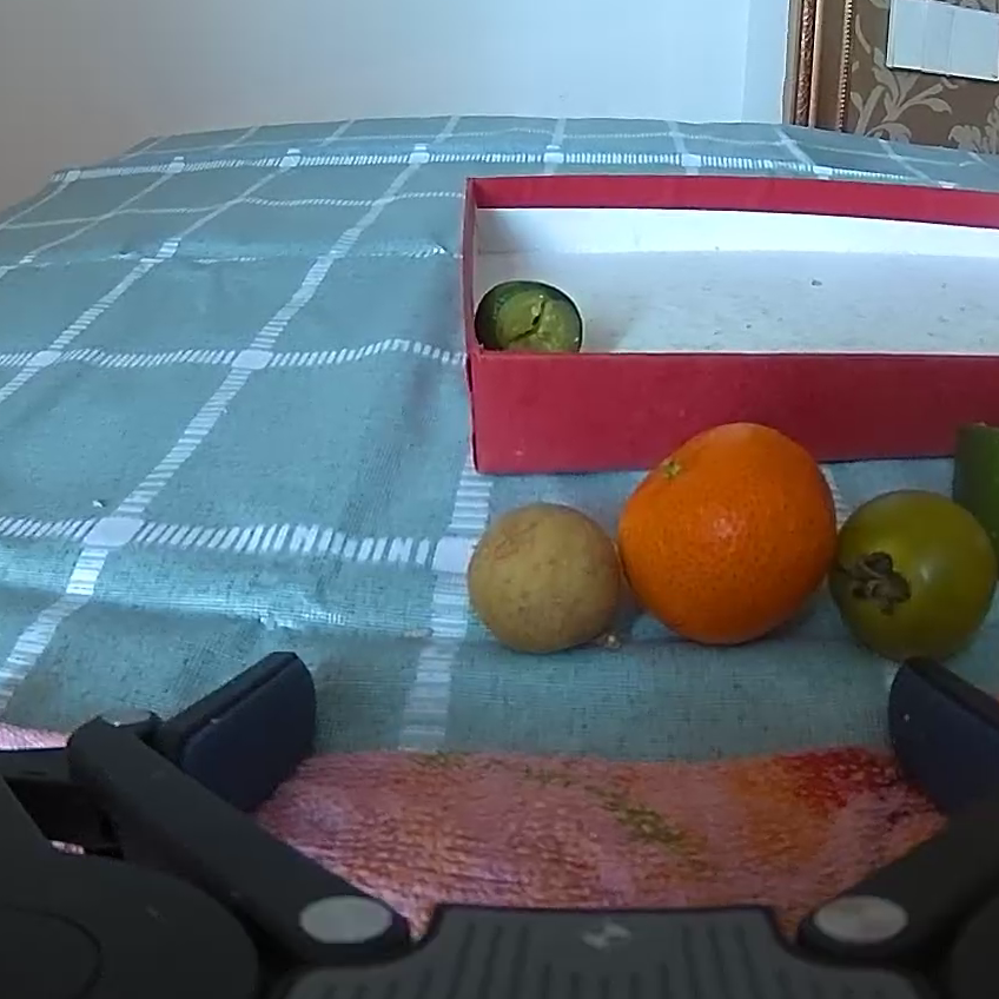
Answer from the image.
Q: On a centred gripper, which side is a bumper pad against the checked cloth @ (156,415) least needed, right or left?
A) left
B) right
A: B)
Q: If the red tray @ (864,415) were shoved to the right across the picture, would it head toward the middle or the edge?
A) the edge
B) the middle
A: A)
